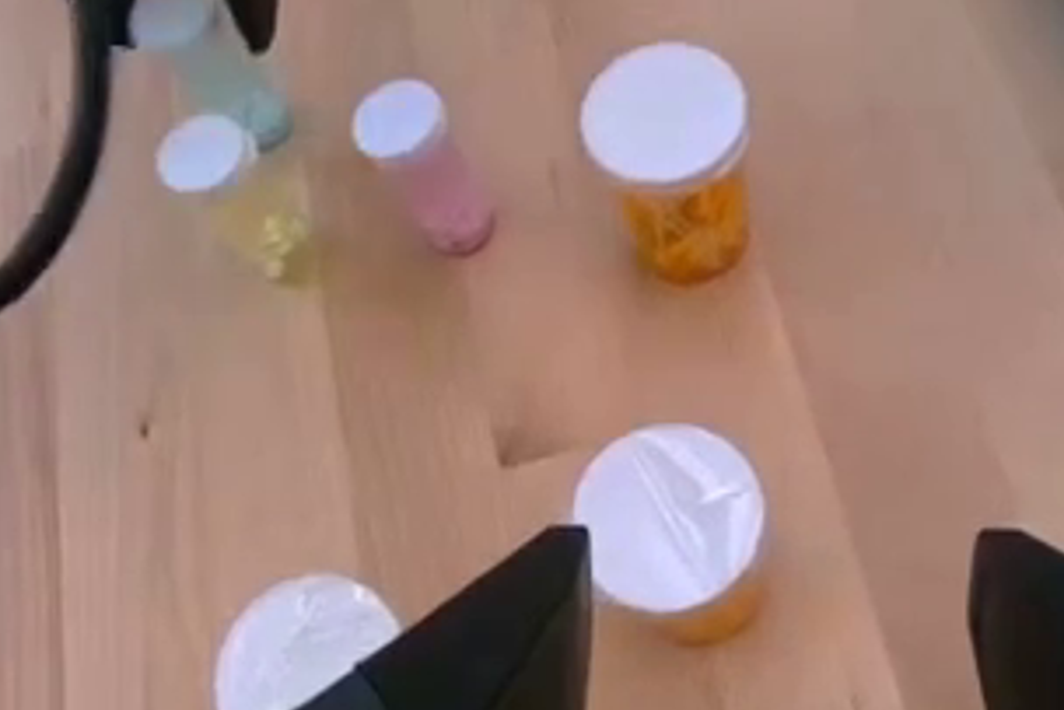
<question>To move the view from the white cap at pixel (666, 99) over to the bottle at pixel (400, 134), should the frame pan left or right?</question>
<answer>left</answer>
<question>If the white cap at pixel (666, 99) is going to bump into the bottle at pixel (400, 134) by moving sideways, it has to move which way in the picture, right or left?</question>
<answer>left</answer>
